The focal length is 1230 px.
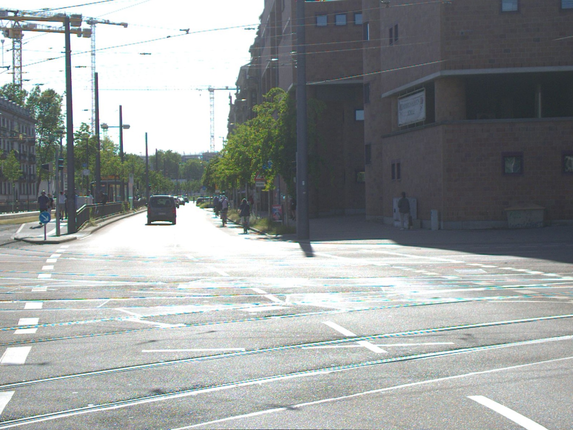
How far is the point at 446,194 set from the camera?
52.4 metres

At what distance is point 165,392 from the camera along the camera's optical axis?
1015cm

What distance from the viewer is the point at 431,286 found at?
20.0 m

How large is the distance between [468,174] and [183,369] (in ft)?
133

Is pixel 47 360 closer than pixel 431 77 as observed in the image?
Yes

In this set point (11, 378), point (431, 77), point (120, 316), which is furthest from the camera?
point (431, 77)

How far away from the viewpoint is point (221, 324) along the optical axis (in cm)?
1525

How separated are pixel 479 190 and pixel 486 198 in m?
0.45

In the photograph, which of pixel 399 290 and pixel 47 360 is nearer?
pixel 47 360

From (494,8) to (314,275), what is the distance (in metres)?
29.9

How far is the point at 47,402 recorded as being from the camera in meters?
9.79

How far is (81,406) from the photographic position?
9587 mm

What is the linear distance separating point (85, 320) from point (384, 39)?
170ft

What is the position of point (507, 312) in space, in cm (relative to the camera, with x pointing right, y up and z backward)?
(281, -124, -1568)

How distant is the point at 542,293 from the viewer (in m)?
18.5

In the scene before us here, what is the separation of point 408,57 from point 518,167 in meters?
10.8

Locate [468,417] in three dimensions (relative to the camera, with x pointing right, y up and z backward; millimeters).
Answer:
(1238, -1366, -8364)

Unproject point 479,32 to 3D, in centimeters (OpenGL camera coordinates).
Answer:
(797, 747, -5065)

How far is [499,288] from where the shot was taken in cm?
1957

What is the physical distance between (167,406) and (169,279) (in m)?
13.7

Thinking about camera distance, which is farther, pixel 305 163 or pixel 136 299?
pixel 305 163

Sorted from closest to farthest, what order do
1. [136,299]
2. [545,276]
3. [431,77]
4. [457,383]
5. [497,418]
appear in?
[497,418] → [457,383] → [136,299] → [545,276] → [431,77]

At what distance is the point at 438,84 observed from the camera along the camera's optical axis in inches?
2204
